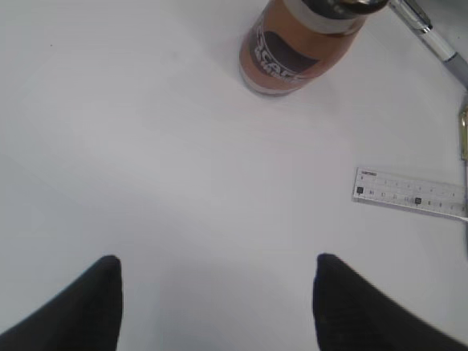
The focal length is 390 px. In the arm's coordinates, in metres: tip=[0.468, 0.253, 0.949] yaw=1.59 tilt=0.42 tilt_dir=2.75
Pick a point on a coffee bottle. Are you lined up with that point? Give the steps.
Coffee bottle: at (295, 42)
Going straight down, the gripper lands at: (172, 225)
Error right in the image ≈ 0.059 m
Error up in the image ≈ 0.111 m
Image right, in the arm's axes = (cos(yaw), sin(yaw)) = (cos(1.59), sin(1.59)) = (-0.019, 1.000)
Image up, in the arm's axes = (-sin(yaw), cos(yaw)) = (-1.000, -0.019)
Move = error right × image right + error up × image up = 0.059 × (-0.019, 1.000) + 0.111 × (-1.000, -0.019) = (-0.112, 0.057) m
New position = tip + move = (0.468, 0.253) + (-0.112, 0.057) = (0.356, 0.310) m
Length of the move = √((-0.112)² + 0.057²) = 0.126 m
Lined up (within 0.02 m)? 0.126 ≥ 0.02, so no
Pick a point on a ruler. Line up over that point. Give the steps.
Ruler: at (408, 193)
Going straight down, the gripper lands at: (172, 225)
Error right in the image ≈ 0.197 m
Error up in the image ≈ 0.025 m
Image right, in the arm's axes = (cos(yaw), sin(yaw)) = (cos(1.59), sin(1.59)) = (-0.019, 1.000)
Image up, in the arm's axes = (-sin(yaw), cos(yaw)) = (-1.000, -0.019)
Move = error right × image right + error up × image up = 0.197 × (-0.019, 1.000) + 0.025 × (-1.000, -0.019) = (-0.029, 0.197) m
New position = tip + move = (0.468, 0.253) + (-0.029, 0.197) = (0.439, 0.450) m
Length of the move = √((-0.029)² + 0.197²) = 0.199 m
Lined up before the move (within 0.02 m)? 0.199 ≥ 0.02, so no
